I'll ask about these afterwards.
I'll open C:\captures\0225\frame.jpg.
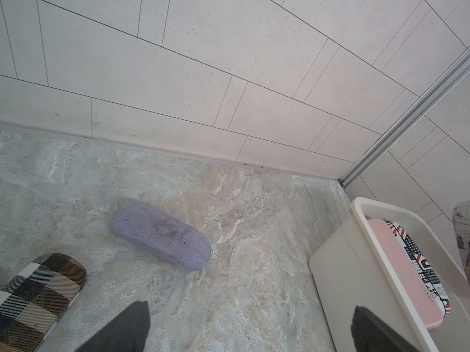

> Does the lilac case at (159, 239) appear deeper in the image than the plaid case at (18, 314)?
yes
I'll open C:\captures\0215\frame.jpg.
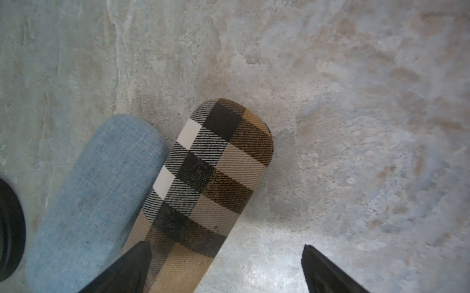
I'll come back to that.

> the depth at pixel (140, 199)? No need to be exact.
0.11 metres
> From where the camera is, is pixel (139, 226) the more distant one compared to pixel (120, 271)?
yes
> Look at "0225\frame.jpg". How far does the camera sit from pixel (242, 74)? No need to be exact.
0.46 metres
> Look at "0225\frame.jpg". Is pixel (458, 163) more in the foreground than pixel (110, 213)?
no
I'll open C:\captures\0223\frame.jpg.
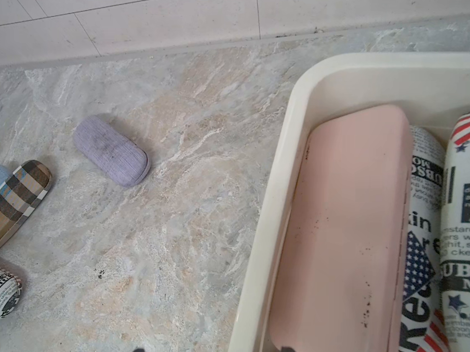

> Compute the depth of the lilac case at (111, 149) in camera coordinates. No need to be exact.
0.42 metres
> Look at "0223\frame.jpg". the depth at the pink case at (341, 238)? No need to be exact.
0.18 metres
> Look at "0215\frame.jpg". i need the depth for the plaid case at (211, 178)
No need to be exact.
0.10 metres
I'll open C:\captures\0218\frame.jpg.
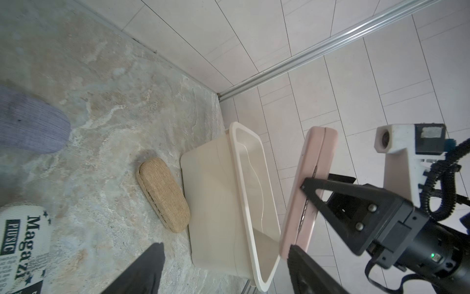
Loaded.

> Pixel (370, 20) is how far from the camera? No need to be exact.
0.52 metres
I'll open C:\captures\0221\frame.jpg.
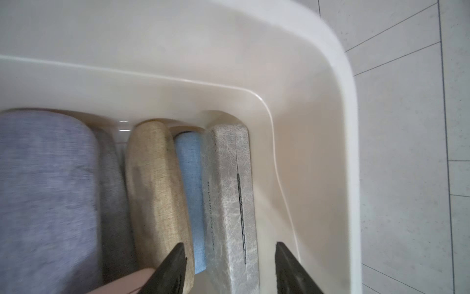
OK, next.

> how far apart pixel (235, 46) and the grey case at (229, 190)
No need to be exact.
0.10 metres
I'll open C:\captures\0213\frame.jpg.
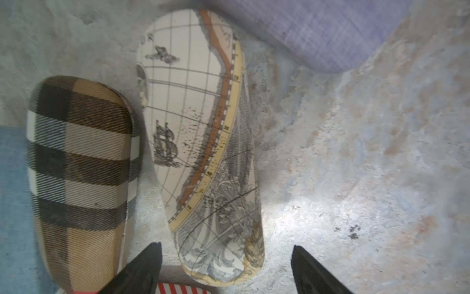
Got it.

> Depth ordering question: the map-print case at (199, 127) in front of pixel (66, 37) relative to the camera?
yes
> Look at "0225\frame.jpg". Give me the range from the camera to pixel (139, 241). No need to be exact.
0.33 metres
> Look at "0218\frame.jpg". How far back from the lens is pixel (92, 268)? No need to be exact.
0.23 metres
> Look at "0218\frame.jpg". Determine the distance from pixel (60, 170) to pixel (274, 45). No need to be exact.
0.60 metres
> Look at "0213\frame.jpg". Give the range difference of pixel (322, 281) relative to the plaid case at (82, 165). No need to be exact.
-0.03 metres
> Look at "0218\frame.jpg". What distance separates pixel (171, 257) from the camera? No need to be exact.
0.34 metres
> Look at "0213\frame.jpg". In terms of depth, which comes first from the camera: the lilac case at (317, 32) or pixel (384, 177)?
the lilac case at (317, 32)
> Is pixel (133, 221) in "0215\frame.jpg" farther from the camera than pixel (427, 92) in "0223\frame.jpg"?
no
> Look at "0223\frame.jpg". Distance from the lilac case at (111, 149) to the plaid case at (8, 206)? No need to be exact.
0.19 metres
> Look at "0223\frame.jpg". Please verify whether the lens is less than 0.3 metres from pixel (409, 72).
yes
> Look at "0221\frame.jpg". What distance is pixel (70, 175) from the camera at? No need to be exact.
0.12 metres
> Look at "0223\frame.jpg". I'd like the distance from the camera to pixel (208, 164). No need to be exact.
0.42 metres
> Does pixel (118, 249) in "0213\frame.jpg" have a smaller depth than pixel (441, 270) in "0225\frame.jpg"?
yes
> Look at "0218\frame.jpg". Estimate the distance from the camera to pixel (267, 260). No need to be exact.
0.42 metres
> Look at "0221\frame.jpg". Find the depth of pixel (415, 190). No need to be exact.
0.22 metres
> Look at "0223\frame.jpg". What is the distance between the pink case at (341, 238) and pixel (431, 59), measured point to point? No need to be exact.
0.13 metres
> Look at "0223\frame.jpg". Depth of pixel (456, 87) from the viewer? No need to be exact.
0.22 metres
